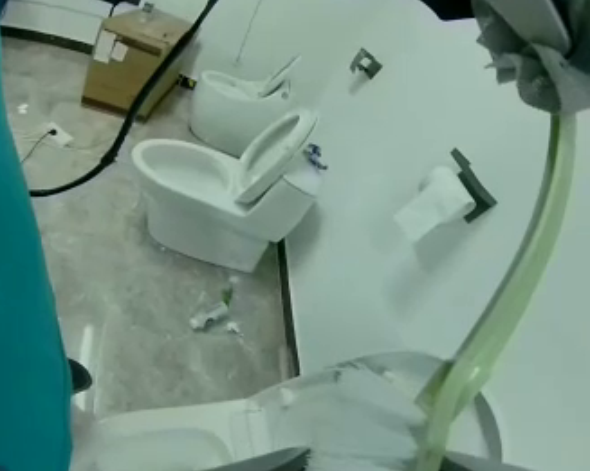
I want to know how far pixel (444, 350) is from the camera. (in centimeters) about 59.4 cm
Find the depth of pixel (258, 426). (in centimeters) about 54.8 cm
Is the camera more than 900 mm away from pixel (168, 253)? yes
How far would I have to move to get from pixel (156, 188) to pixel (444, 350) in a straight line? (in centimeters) about 116.9 cm
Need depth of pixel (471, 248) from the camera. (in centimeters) about 63.5 cm
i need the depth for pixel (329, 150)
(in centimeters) about 151.8 cm
